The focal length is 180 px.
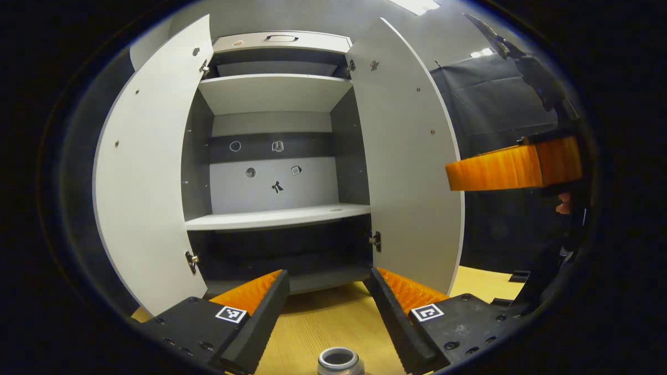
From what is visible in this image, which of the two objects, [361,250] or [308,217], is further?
[361,250]

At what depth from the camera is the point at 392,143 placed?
1.165ft

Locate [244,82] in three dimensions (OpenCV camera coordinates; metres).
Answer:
(-0.261, -0.361, 0.397)

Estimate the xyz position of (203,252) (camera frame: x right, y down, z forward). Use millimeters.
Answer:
(-355, 205, 363)

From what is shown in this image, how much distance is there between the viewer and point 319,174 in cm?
70.0

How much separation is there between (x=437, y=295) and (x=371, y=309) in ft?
1.49

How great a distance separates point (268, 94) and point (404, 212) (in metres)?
0.58

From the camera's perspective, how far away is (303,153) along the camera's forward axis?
682mm

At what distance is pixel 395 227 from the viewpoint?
0.37 meters

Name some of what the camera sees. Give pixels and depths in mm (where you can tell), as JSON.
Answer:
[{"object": "bottle", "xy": [339, 364]}, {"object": "wooden table", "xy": [328, 324]}, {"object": "cabinet", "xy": [275, 168], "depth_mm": 641}]

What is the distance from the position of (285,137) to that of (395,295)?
0.68m

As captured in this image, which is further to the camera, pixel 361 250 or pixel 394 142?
pixel 361 250

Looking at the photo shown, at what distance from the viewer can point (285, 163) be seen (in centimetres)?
65.5

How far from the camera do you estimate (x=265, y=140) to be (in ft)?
2.07

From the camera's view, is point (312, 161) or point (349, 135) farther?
point (312, 161)

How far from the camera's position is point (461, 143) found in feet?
2.77

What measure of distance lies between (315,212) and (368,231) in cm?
16.2

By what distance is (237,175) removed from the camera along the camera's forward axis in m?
0.59
